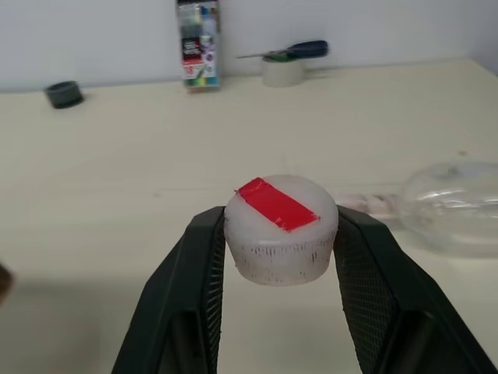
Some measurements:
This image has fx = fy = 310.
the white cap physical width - 0.032 m
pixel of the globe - No globe visible
